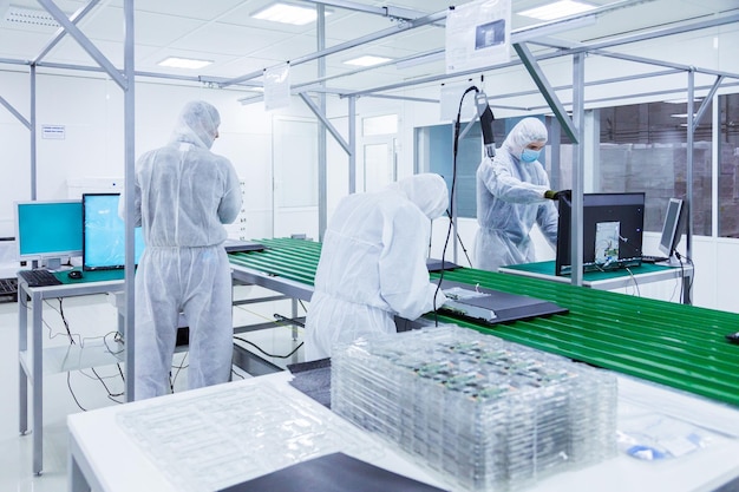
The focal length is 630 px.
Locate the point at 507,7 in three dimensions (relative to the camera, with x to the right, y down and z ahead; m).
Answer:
(0.42, -0.73, 1.94)

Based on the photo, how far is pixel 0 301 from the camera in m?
6.19

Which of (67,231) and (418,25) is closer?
(418,25)

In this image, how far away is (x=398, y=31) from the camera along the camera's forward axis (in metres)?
2.44

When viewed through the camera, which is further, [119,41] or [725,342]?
[119,41]

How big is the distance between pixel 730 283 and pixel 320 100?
3614 millimetres

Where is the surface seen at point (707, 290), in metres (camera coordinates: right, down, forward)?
(2.78, 0.37, 5.21)

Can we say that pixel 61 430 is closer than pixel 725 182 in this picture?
Yes

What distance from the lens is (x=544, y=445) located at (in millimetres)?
915

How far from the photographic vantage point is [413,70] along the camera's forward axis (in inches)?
301

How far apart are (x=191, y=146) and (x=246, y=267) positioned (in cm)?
64

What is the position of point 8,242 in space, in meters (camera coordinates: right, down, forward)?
(-3.67, -0.04, 6.44)

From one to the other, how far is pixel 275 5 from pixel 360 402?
162 inches

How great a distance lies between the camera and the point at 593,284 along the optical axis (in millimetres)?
2670

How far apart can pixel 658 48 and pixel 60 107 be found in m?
6.12

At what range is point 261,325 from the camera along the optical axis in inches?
154

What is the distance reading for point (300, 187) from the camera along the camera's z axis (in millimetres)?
8719

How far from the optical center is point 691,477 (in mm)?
907

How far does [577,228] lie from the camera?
2.60 metres

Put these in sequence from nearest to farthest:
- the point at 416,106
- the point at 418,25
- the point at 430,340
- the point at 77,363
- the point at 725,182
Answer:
1. the point at 430,340
2. the point at 418,25
3. the point at 77,363
4. the point at 725,182
5. the point at 416,106

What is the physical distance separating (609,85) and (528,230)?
2649 millimetres

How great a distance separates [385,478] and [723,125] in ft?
17.3

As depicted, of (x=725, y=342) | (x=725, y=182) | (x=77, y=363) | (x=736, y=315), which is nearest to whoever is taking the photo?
(x=725, y=342)
